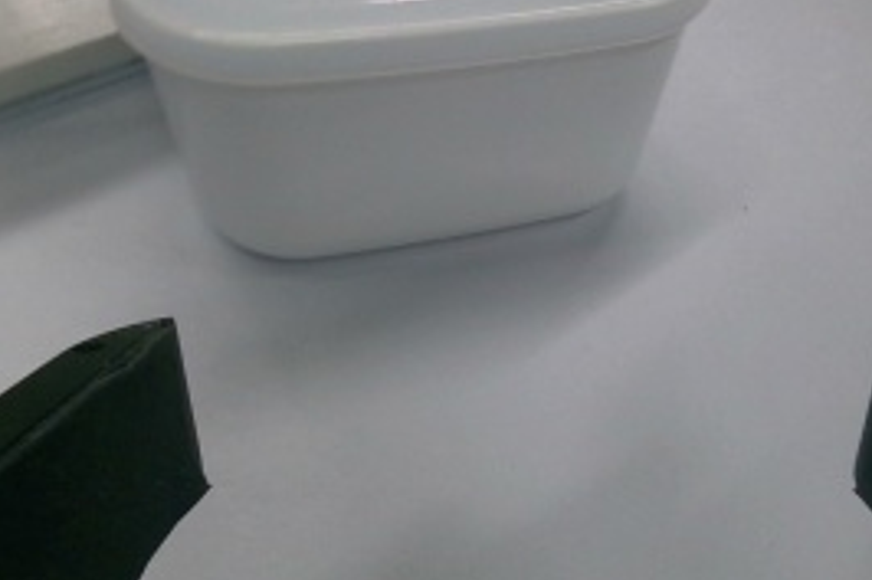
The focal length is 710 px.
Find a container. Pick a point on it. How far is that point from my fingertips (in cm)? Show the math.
Where the fingertips would meet: at (542, 380), depth: about 11.2 cm
Container: at (404, 109), depth: about 14.3 cm
Forward = object depth - fingertip depth = 14.3 - 11.2 = 3.1 cm
Right of the fingertips: about -2.5 cm
Down from the fingertips: about -5.4 cm
Total distance = sqrt(forward^2 + right^2 + down^2) = sqrt(3.1^2 + (-2.5)^2 + (-5.4)^2) = 6.7 cm
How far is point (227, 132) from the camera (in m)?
0.141
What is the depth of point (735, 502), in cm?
14.7
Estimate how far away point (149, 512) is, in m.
0.078
